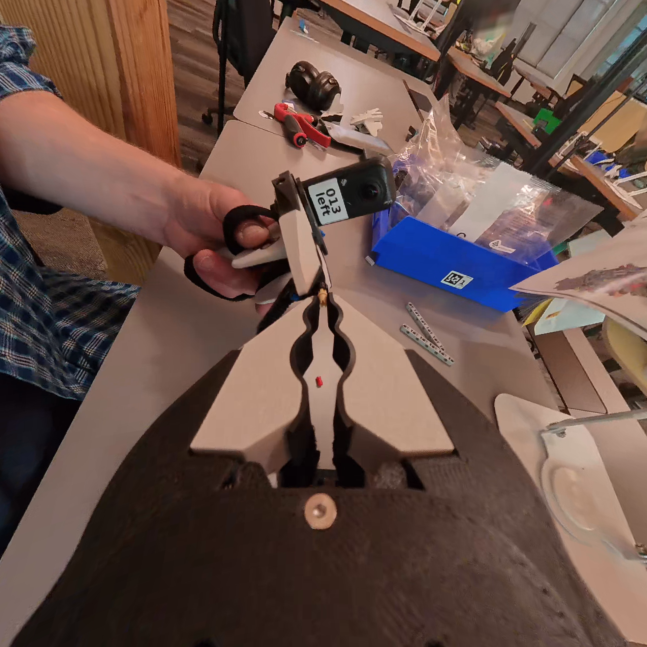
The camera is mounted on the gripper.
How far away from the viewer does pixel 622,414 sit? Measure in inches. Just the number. 10.4
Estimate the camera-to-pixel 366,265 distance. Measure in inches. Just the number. 17.4
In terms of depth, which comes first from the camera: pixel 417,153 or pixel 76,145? pixel 76,145
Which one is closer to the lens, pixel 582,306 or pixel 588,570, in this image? pixel 588,570
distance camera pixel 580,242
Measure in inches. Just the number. 82.1
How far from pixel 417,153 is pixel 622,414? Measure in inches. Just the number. 16.5
